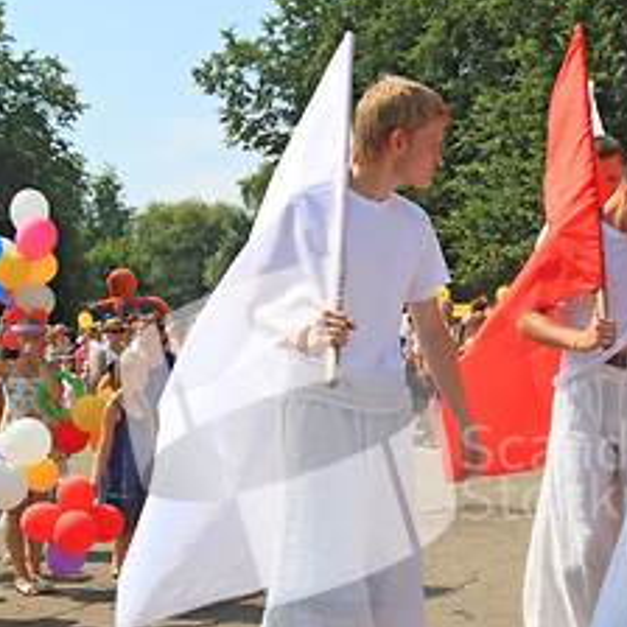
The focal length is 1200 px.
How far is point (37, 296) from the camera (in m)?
7.250
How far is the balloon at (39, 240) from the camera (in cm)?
701.6
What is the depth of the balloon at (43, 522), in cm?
673.0
